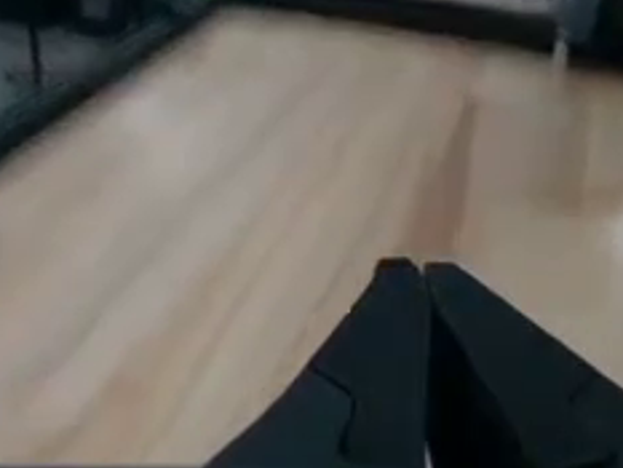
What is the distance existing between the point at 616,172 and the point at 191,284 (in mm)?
297

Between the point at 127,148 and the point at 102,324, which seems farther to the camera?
the point at 127,148

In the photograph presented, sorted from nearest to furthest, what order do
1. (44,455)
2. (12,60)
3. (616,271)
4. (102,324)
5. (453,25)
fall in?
(44,455), (102,324), (616,271), (453,25), (12,60)

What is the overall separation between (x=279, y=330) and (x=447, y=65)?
15.12 inches

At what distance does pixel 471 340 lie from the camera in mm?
82

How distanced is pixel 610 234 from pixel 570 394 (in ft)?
1.48

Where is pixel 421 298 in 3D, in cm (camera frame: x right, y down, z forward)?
(1.2, 0.7, 9.3)

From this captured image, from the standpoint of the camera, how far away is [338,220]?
0.49 meters

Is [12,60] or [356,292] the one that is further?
[12,60]

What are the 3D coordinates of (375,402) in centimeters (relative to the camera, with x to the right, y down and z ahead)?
(0.5, 1.3, 7.0)

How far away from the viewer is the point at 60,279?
425 mm

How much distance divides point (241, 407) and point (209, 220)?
0.15 m

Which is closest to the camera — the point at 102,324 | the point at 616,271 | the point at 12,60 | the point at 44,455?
the point at 44,455

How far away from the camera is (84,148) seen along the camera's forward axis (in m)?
0.55

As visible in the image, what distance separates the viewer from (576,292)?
0.44 meters

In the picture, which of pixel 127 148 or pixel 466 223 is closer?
pixel 466 223

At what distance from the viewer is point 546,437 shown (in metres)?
0.06

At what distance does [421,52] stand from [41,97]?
322 mm

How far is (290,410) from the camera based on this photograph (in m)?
0.07

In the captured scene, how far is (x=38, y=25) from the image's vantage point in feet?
11.39

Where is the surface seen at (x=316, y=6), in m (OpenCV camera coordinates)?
(0.006, -0.215, 0.805)

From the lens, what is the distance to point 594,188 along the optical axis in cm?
53.9

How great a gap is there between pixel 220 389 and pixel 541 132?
1.117 feet
